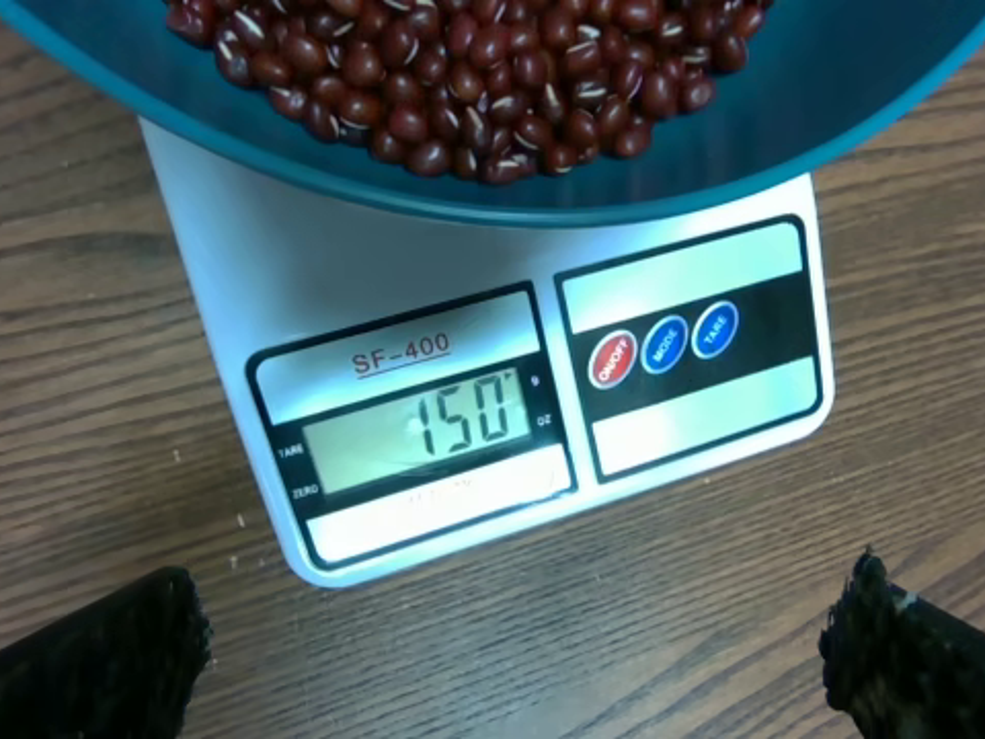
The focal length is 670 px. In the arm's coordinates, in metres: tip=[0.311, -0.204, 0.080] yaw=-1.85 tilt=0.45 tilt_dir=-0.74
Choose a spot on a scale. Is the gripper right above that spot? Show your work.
Scale: at (489, 516)
Going straight down, the gripper lands at: (464, 490)
Gap right in the image ≈ 0.006 m
Gap up in the image ≈ -0.008 m
Image right, in the arm's axes = (cos(yaw), sin(yaw)) = (cos(-1.85), sin(-1.85)) = (-0.276, -0.961)
Image up, in the arm's axes = (-sin(yaw), cos(yaw)) = (0.961, -0.276)
Move = gap right × image right + gap up × image up = 0.006 × (-0.276, -0.961) + (-0.008) × (0.961, -0.276) = (-0.009, -0.004) m
Target = tip + move = (0.311, -0.204) + (-0.009, -0.004) = (0.302, -0.208) m
Length of the move = √((-0.009)² + (-0.004)²) = 0.010 m
Lined up (within 0.02 m)? 0.010 < 0.02, so yes
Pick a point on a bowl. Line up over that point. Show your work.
Bowl: at (856, 103)
Going straight down, the gripper lands at: (464, 490)
Gap right in the image ≈ 0.049 m
Gap up in the image ≈ 0.073 m
Image right, in the arm's axes = (cos(yaw), sin(yaw)) = (cos(-1.85), sin(-1.85)) = (-0.276, -0.961)
Image up, in the arm's axes = (-sin(yaw), cos(yaw)) = (0.961, -0.276)
Move = gap right × image right + gap up × image up = 0.049 × (-0.276, -0.961) + 0.073 × (0.961, -0.276) = (0.057, -0.067) m
Target = tip + move = (0.311, -0.204) + (0.057, -0.067) = (0.368, -0.271) m
Length of the move = √(0.057² + (-0.067)²) = 0.088 m
Lined up to begin with (within 0.02 m)? 0.088 ≥ 0.02, so no
